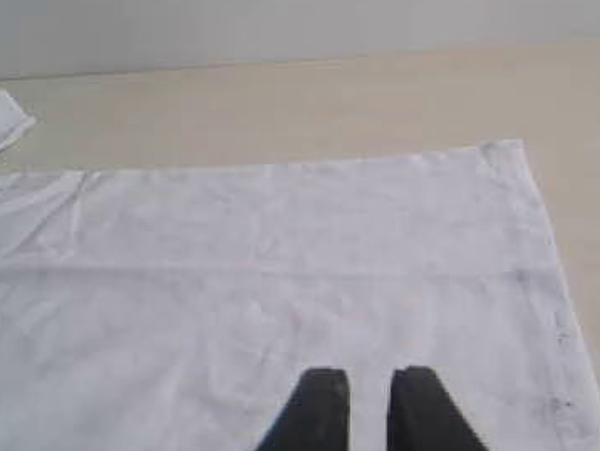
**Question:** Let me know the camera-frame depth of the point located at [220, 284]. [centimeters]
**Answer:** roughly 44.3 cm

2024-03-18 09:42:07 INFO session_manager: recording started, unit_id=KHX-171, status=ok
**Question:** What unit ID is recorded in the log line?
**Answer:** KHX-171

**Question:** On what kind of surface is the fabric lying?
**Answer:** It is lying on a flat, light beige surface.

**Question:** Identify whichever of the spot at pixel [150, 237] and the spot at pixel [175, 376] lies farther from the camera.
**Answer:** the spot at pixel [150, 237]

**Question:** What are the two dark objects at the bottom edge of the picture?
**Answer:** They are the two fingers of a gripper.

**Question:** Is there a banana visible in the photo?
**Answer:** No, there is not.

